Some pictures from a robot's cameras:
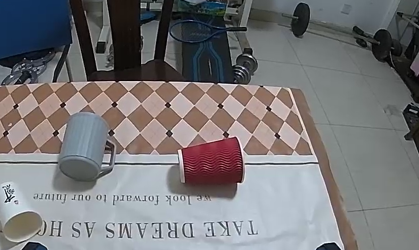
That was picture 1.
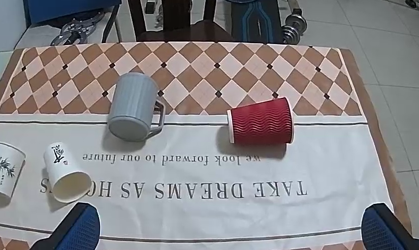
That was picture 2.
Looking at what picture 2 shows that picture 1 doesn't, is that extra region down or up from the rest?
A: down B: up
A
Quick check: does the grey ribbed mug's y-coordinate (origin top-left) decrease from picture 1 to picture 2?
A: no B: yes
B
